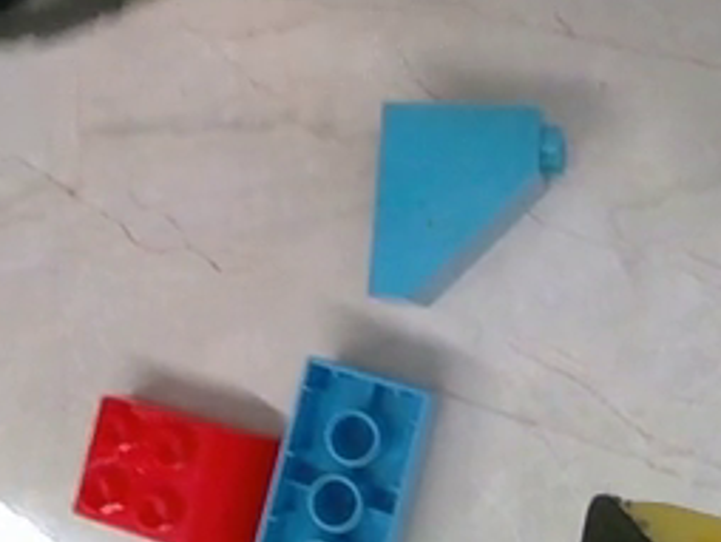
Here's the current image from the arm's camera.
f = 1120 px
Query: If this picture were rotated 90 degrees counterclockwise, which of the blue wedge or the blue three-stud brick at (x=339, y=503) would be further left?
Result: The blue wedge.
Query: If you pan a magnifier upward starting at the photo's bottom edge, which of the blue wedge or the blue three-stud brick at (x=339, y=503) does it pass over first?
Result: The blue three-stud brick.
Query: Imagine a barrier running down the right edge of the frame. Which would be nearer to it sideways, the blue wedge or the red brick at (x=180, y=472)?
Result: The blue wedge.
